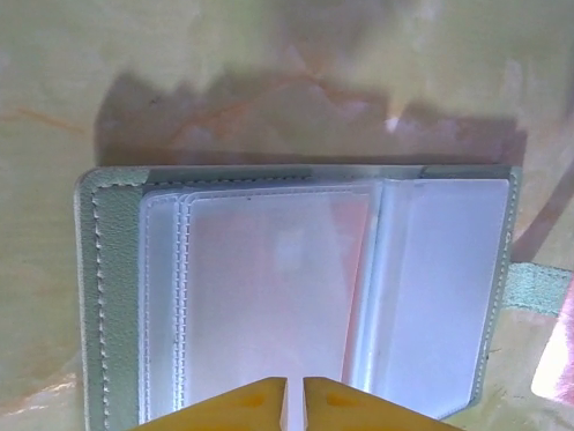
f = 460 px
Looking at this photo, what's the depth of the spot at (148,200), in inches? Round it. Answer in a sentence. The spot at (148,200) lies at roughly 4 in from the camera.
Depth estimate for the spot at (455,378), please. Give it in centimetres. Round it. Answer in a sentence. The camera sees the spot at (455,378) at a depth of 18 cm.
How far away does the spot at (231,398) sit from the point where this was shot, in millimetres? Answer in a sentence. In camera coordinates, the spot at (231,398) has a depth of 79 mm.
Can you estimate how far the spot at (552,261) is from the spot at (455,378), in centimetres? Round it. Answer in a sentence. The actual distance between the spot at (455,378) and the spot at (552,261) is close to 9 cm.
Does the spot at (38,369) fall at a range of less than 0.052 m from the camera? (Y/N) N
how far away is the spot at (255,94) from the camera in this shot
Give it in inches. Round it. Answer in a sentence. Seen from the camera, the spot at (255,94) lies at a depth of 4 in.
